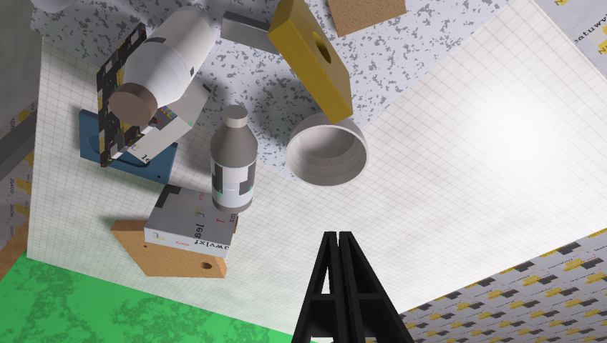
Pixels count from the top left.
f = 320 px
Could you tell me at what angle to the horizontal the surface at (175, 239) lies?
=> 0°
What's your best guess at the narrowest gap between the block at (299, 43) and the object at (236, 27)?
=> 0.9 cm
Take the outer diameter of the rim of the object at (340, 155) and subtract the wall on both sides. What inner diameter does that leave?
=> 10.1 cm
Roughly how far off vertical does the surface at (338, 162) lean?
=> 25°
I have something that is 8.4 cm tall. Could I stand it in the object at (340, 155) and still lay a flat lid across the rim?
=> nope
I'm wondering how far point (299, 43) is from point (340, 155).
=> 21.9 cm
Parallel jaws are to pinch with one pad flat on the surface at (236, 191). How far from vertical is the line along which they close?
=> 20°
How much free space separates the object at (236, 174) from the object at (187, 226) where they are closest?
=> 3.8 cm
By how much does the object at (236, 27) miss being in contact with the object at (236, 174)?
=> 7.8 cm
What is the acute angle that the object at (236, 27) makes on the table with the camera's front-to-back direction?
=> 77°
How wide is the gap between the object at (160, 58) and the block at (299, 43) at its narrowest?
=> 7.4 cm
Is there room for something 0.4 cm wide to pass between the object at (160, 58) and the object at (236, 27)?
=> yep
